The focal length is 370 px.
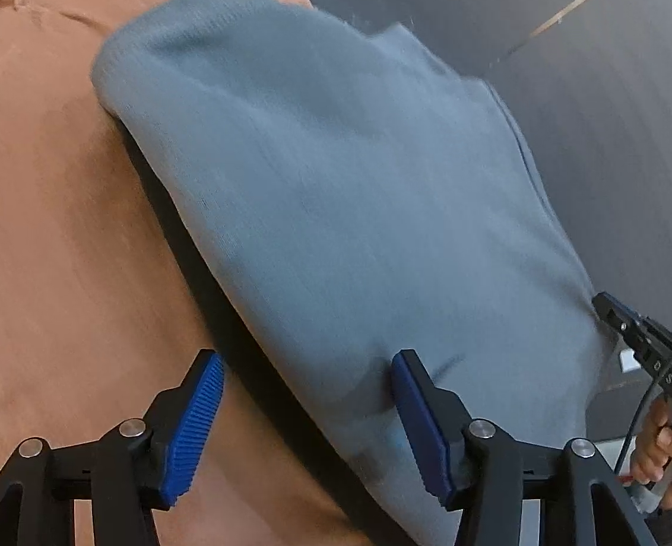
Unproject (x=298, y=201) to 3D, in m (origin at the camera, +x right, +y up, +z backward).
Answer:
(-0.013, 0.025, -0.127)

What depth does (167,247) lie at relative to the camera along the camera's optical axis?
14.8cm

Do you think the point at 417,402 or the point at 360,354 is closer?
the point at 417,402

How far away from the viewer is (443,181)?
0.18 m

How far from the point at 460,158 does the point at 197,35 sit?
0.16 meters

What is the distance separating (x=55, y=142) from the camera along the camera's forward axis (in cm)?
12.7

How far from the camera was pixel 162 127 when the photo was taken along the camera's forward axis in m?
0.11

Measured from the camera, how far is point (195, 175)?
0.11m

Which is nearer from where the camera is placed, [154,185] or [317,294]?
[317,294]

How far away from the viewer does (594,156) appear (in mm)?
767

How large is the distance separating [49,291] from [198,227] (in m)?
0.07

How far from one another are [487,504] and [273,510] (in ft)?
0.39

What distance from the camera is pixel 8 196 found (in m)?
0.11

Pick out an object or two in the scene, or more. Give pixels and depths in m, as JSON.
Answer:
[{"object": "grey garment", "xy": [331, 182], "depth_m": 0.138}]

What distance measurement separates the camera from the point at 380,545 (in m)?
0.16

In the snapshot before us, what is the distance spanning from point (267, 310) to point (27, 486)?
8.7 cm

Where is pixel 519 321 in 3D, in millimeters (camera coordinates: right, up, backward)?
(108, -29, -194)

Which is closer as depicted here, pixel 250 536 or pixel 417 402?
pixel 417 402
